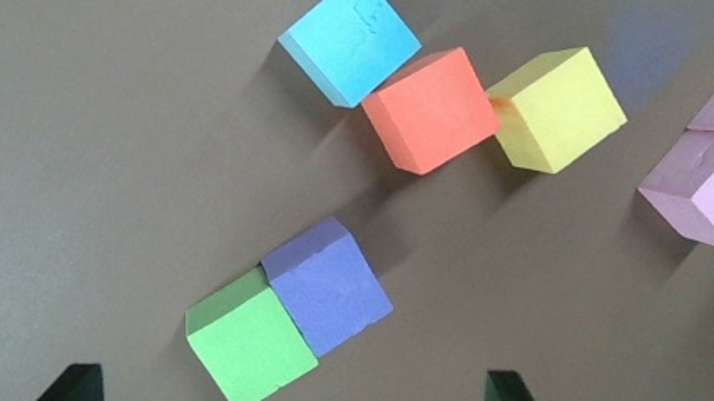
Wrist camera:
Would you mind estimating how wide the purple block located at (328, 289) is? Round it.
6 cm
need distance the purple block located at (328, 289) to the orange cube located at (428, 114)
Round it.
13 cm
